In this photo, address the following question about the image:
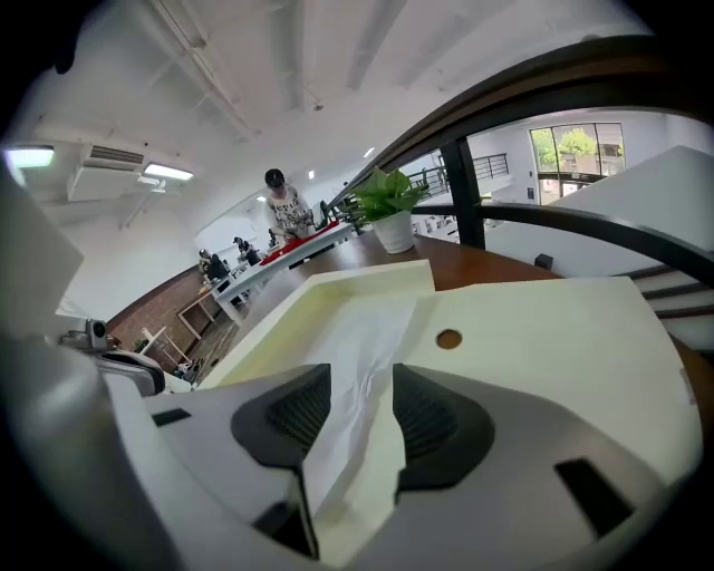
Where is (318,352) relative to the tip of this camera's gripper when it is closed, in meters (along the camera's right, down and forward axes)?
(-0.054, 0.045, 0.120)

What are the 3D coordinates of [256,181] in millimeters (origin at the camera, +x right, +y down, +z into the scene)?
(-2324, -2272, 3047)

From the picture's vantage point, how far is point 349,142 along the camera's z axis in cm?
314.8

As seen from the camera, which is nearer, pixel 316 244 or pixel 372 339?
pixel 372 339

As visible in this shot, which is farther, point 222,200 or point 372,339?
point 222,200

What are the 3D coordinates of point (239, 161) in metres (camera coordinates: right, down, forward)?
(-2.644, -2.666, 2.713)

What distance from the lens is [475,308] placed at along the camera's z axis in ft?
0.566

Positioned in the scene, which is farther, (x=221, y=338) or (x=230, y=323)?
(x=230, y=323)

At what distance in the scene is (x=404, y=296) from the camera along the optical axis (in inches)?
9.79

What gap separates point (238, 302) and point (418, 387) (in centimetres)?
436.6

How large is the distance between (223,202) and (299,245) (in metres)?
3.525

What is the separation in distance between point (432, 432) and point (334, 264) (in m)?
0.524

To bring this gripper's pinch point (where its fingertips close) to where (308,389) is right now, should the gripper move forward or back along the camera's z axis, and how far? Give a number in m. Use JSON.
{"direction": "back", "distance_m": 0.032}

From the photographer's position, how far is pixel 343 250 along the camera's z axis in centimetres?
66.1

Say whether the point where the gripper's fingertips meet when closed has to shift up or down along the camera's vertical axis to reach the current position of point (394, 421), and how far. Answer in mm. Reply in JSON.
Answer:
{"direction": "down", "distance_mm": 61}

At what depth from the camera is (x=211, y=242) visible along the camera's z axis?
3.588 m

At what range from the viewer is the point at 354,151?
10.747ft

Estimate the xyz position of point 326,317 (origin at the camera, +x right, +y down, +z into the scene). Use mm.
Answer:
(-59, 56, 277)

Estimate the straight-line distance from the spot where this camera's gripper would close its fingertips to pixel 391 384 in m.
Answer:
0.070

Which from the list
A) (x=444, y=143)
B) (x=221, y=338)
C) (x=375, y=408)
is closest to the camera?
(x=375, y=408)

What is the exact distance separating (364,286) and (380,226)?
0.185 m

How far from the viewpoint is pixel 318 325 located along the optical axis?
0.266 meters

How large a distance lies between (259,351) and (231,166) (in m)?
4.541

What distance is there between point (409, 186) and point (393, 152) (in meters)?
0.219

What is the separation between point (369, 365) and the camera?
0.178 meters

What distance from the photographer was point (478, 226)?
0.349 metres

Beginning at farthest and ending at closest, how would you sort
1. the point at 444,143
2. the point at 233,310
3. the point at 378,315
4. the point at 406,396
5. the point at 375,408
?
the point at 233,310
the point at 444,143
the point at 378,315
the point at 375,408
the point at 406,396
